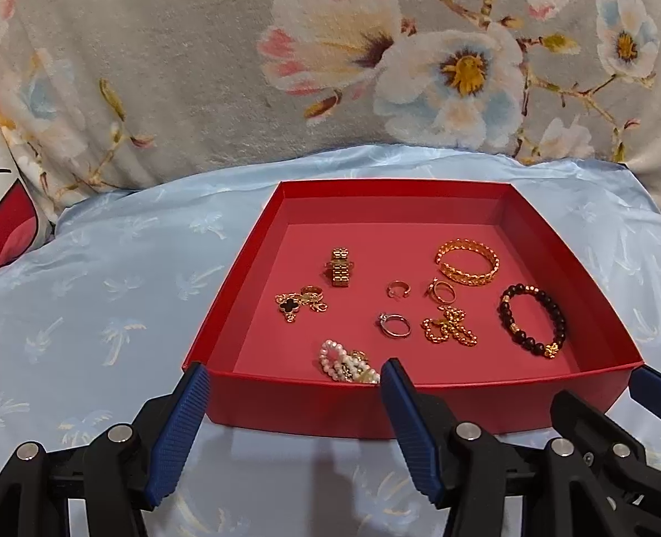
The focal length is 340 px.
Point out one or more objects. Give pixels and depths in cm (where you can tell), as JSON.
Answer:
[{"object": "grey floral blanket", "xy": [192, 58], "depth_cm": 34.8}, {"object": "silver ring", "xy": [394, 325]}, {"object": "shallow red box", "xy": [337, 408], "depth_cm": 14.3}, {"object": "dark bead bracelet", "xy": [532, 321]}, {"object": "gold bangle", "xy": [467, 261]}, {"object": "gold watch-band ring", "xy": [339, 266]}]

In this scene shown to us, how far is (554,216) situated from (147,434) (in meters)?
0.42

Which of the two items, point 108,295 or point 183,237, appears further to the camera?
point 183,237

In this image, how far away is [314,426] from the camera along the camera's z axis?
6.08 inches

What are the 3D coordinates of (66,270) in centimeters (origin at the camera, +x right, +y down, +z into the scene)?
(-29.5, 0.1, 30.2)

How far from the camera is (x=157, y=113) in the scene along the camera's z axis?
390mm

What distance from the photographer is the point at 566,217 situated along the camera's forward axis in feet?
1.07

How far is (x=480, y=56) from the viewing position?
0.36 metres

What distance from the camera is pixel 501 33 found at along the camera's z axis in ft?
1.08

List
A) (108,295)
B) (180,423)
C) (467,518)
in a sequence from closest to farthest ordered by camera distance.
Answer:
1. (467,518)
2. (180,423)
3. (108,295)

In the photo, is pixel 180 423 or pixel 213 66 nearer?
pixel 180 423

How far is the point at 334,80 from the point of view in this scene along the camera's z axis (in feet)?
1.28

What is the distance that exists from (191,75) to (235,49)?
68 millimetres

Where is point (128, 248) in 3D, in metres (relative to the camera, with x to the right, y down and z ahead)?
(-0.219, -0.023, 0.327)

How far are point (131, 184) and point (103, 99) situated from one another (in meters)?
0.15

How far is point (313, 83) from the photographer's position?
1.279 feet

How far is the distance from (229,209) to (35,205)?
0.39 m

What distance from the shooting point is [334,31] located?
341mm
